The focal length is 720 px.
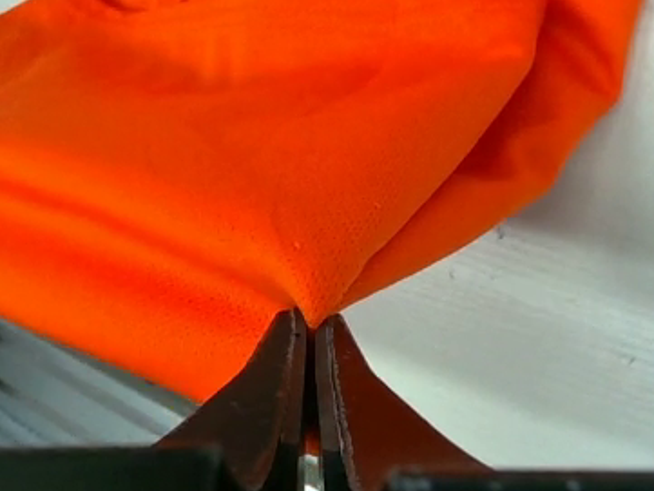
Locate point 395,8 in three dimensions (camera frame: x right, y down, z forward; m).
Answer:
(0.025, -0.085, 0.254)

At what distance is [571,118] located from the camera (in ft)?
0.78

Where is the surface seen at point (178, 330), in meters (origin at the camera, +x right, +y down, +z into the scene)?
(-0.037, 0.021, 0.178)

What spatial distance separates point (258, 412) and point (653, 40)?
203 mm

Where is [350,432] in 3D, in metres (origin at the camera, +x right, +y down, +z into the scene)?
(0.003, 0.022, 0.084)

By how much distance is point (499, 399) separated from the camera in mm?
279

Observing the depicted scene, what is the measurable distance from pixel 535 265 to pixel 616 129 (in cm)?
5.6

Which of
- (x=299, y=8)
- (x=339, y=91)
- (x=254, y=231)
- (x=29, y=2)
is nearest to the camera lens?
(x=254, y=231)

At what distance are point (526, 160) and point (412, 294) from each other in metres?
0.08

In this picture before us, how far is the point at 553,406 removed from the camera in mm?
268

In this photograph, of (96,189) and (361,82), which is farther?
(361,82)

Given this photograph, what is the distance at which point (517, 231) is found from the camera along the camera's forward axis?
0.871ft

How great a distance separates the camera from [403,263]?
0.18 meters

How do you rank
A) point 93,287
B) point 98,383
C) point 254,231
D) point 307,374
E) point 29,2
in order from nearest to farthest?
point 307,374 < point 254,231 < point 93,287 < point 29,2 < point 98,383

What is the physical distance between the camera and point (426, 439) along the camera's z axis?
83 millimetres

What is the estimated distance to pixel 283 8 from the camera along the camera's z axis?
276 millimetres

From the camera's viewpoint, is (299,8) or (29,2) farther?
(29,2)

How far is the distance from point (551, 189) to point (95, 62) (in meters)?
0.19

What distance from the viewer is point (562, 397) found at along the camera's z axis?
265 millimetres

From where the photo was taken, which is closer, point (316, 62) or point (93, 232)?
point (93, 232)

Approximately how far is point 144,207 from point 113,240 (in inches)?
0.61

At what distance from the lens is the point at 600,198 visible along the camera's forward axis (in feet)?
0.81
